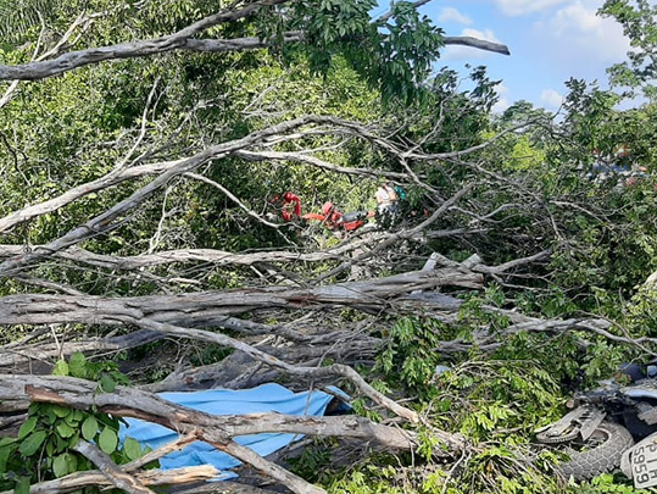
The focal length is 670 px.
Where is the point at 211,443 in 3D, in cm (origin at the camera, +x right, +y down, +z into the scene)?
(-62, 104, 353)

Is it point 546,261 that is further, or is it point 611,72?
point 611,72

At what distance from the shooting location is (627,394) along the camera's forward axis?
358 cm

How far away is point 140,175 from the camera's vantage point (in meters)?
5.70

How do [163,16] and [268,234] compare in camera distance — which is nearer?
[163,16]

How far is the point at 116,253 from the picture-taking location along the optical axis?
6.97 m

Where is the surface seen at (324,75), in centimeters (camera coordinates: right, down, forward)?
(-3, -112, 439)

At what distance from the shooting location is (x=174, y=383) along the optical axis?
5443mm

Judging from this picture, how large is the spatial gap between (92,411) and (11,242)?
3.42m

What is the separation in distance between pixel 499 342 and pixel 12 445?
3094 mm

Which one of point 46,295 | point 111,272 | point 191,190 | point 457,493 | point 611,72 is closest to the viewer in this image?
point 457,493

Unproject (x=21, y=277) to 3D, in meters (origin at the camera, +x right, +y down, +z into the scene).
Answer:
(-2.34, 0.23, 5.08)

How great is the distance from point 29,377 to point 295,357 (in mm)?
2274

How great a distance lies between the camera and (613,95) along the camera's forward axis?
6367 mm

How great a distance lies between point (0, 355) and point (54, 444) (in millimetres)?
1848

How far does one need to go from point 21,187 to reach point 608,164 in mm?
5778

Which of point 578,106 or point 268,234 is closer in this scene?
point 578,106

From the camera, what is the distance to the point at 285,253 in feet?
20.2

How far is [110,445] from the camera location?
3512 millimetres

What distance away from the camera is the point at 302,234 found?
7396 millimetres

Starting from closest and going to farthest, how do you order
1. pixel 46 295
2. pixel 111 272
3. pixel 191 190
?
pixel 46 295 → pixel 111 272 → pixel 191 190

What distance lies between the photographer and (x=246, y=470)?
445 cm

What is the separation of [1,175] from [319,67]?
12.9ft
